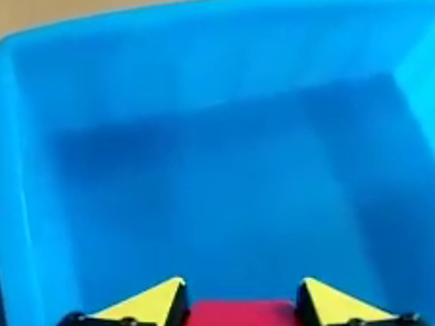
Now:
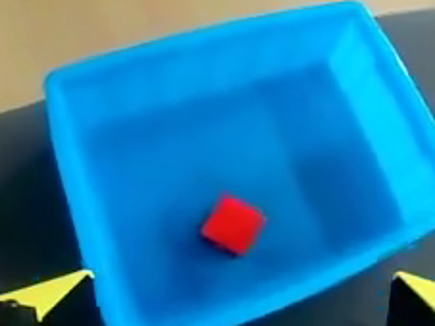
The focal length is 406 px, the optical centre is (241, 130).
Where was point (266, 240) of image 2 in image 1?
hidden
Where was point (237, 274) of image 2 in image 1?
out of view
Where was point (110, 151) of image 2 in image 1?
[83, 170]
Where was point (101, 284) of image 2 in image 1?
out of view
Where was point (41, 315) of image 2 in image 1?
on the gripper
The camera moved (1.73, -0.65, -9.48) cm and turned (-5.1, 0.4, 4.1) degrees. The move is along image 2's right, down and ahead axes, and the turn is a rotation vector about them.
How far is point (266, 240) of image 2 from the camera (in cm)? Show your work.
In image 1: hidden, so can't triangulate
Estimated depth ~ 27.1 cm
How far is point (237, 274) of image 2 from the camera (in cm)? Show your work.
In image 1: out of view, so can't triangulate
Estimated depth ~ 25.9 cm
